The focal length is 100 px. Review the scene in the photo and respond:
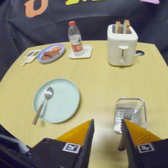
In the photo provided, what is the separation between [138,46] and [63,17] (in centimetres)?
65.3

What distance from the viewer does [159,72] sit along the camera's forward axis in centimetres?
34.6

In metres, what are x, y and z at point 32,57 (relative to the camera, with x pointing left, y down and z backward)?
(0.406, -0.214, -0.624)

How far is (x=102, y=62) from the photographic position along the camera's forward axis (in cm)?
47.3

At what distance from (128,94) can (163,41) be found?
667 millimetres

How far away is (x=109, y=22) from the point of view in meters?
0.555

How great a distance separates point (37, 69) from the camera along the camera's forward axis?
1.779 feet

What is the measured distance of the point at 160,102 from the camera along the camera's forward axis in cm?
26.9

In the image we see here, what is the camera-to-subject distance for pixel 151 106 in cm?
27.3

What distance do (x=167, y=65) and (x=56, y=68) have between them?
3.104 feet

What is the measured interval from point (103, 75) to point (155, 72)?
0.251m

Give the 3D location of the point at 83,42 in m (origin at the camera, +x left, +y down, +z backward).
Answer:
(0.017, -0.349, -0.654)

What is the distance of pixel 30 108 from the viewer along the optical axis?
0.372 meters

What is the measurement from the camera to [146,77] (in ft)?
1.157

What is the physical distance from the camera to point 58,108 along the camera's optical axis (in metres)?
0.351

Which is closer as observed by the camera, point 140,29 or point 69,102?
point 69,102

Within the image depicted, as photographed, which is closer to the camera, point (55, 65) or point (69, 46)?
point (55, 65)

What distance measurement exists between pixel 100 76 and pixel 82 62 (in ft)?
0.487

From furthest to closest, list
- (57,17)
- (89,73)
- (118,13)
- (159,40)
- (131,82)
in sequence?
(57,17)
(159,40)
(118,13)
(89,73)
(131,82)

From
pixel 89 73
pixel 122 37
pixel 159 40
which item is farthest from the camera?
pixel 159 40

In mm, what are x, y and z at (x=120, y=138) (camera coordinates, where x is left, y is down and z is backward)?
(-98, 198, -236)

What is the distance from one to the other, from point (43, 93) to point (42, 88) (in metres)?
0.026
